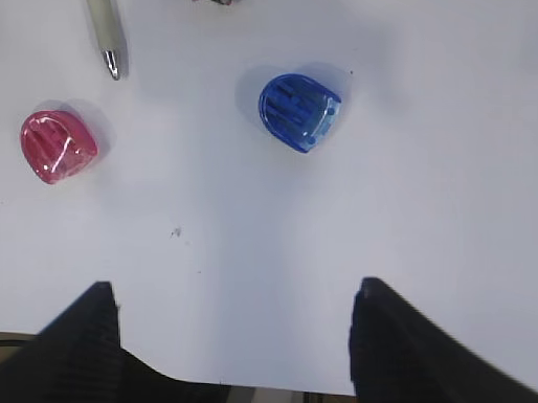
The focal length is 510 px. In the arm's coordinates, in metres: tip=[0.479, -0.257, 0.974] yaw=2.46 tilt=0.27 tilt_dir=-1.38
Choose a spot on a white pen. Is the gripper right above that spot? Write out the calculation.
White pen: at (105, 23)
Where the gripper would land: (290, 153)
Gap right in the image ≈ -0.106 m
Gap up in the image ≈ 0.071 m
Image right, in the arm's axes = (cos(yaw), sin(yaw)) = (cos(2.46), sin(2.46)) = (-0.777, 0.630)
Image up, in the arm's axes = (-sin(yaw), cos(yaw)) = (-0.630, -0.777)
Move = gap right · image right + gap up · image up = -0.106 · (-0.777, 0.630) + 0.071 · (-0.630, -0.777) = (0.038, -0.122) m
Target = tip + move = (0.479, -0.257) + (0.038, -0.122) = (0.517, -0.379) m
Length of the move = √(0.038² + (-0.122)²) = 0.128 m
Lined up (within 0.02 m)? 0.128 ≥ 0.02, so no
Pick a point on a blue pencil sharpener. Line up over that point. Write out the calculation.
Blue pencil sharpener: at (298, 107)
Where the gripper would land: (290, 153)
Gap right in the image ≈ 0.004 m
Gap up in the image ≈ 0.028 m
Image right, in the arm's axes = (cos(yaw), sin(yaw)) = (cos(2.46), sin(2.46)) = (-0.777, 0.630)
Image up, in the arm's axes = (-sin(yaw), cos(yaw)) = (-0.630, -0.777)
Move = gap right · image right + gap up · image up = 0.004 · (-0.777, 0.630) + 0.028 · (-0.630, -0.777) = (-0.021, -0.019) m
Target = tip + move = (0.479, -0.257) + (-0.021, -0.019) = (0.458, -0.276) m
Length of the move = √((-0.021)² + (-0.019)²) = 0.028 m
Lined up to begin with (within 0.02 m)? 0.028 ≥ 0.02, so no
